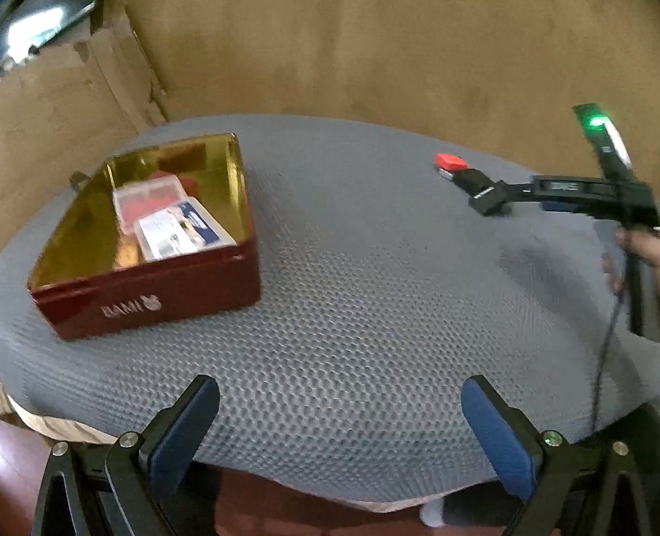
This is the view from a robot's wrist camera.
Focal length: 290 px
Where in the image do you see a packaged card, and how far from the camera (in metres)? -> (179, 231), 0.180 m
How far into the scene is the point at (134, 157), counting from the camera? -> The camera is 0.273 m from the point at (134, 157).
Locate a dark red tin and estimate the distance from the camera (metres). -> (155, 294), 0.149 m
